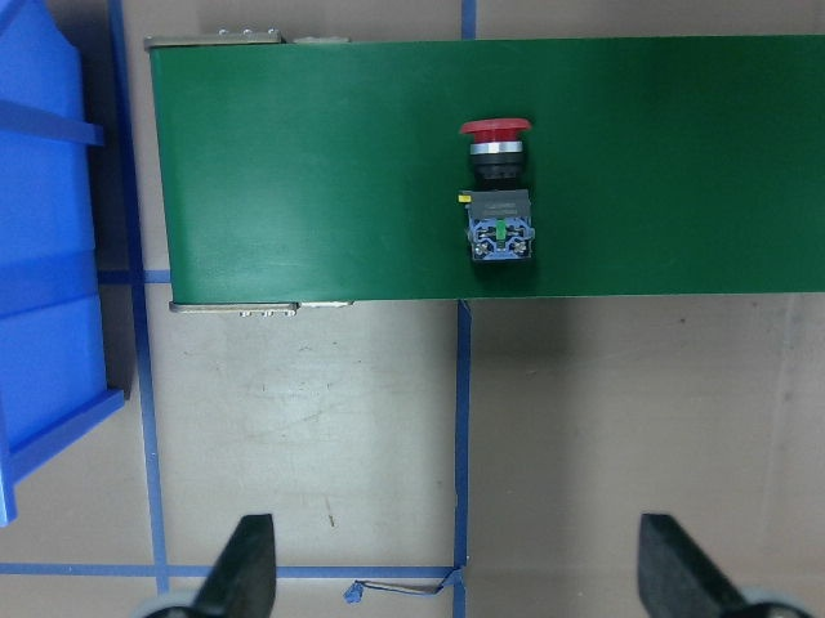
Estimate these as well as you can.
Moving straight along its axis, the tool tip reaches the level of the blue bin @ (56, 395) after 22 cm.
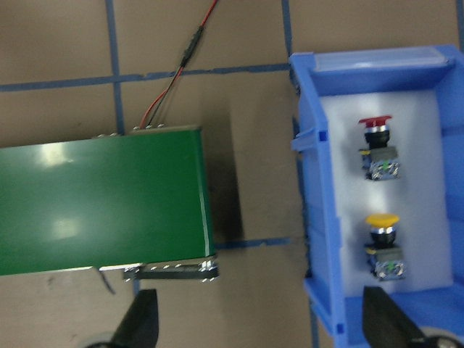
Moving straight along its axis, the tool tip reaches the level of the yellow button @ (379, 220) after 25 cm.
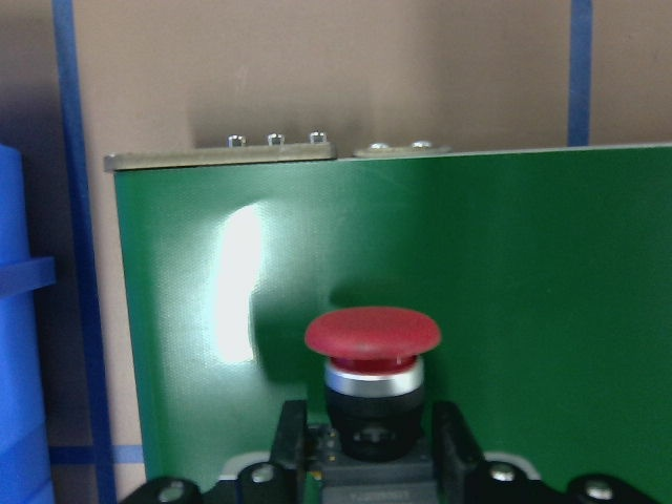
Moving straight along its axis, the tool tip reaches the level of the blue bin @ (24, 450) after 7 cm.
